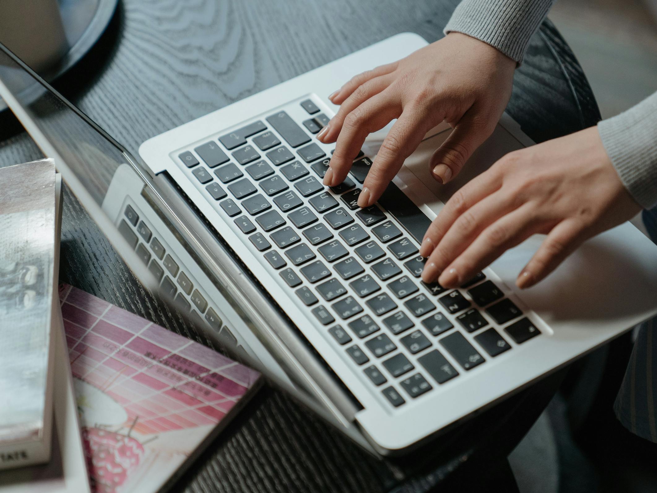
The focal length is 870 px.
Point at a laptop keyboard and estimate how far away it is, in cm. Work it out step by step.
Location: (351, 256)
Opposite edges: (218, 136), (474, 367)
Size in the image = sqrt((474 - 218)**2 + (367 - 136)**2) = 345 px
True size ~ 25.5 cm
Distance = focal length * true size / size in the image = 870 * 25.5 / 345 = 64.3 cm
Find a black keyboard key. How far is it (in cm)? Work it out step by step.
Location: (405, 212)
Opposite edges: (385, 188), (425, 234)
Size in the image = sqrt((425 - 385)**2 + (234 - 188)**2) = 61 px
True size ~ 4.7 cm
Distance = focal length * true size / size in the image = 870 * 4.7 / 61 = 67.0 cm
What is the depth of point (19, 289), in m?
0.587
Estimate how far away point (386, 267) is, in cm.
63.5
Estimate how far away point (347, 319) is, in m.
0.608
